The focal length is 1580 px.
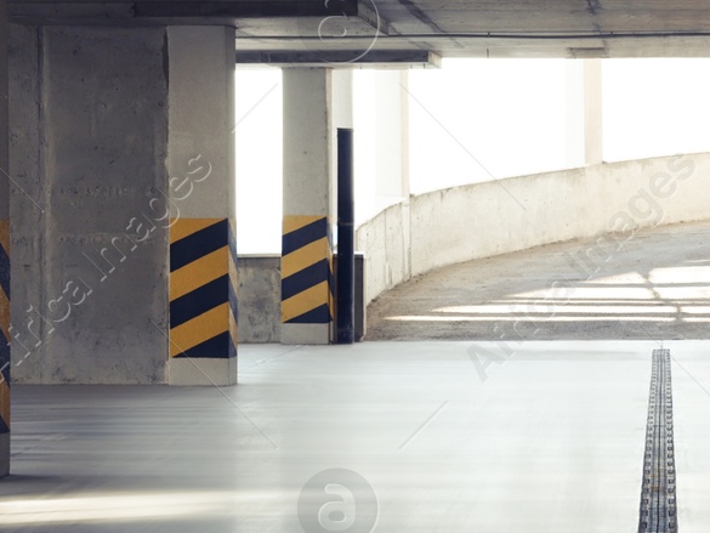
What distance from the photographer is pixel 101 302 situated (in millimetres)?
10950

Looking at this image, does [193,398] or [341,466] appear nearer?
[341,466]

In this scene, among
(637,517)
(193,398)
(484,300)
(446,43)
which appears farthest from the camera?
(484,300)

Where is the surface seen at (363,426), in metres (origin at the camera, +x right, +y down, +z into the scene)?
(0.05, 0.81, 8.04)

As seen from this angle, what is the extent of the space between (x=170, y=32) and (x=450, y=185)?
39.5ft

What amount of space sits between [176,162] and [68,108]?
0.80 m

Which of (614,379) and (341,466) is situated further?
(614,379)

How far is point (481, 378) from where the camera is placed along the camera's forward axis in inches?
421

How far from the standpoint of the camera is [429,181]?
23567 mm

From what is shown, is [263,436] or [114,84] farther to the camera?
[114,84]

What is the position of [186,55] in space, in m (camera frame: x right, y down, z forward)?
(-1.10, -1.40, 10.78)

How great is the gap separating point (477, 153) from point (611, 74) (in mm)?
3565

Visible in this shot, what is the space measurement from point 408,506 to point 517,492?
0.50 m

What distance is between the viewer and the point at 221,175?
425 inches

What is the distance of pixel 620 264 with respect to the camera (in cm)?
2152

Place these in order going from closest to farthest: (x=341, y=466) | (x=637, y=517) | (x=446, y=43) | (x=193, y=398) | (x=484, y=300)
(x=637, y=517), (x=341, y=466), (x=193, y=398), (x=446, y=43), (x=484, y=300)

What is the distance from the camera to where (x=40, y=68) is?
10.9m

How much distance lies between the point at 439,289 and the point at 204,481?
12753 mm

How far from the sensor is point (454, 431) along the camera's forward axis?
7736mm

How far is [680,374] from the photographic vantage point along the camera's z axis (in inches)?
423

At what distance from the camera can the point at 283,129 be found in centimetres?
1457

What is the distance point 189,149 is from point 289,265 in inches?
149

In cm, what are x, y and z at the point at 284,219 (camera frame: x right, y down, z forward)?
(-62, -42, 1439)
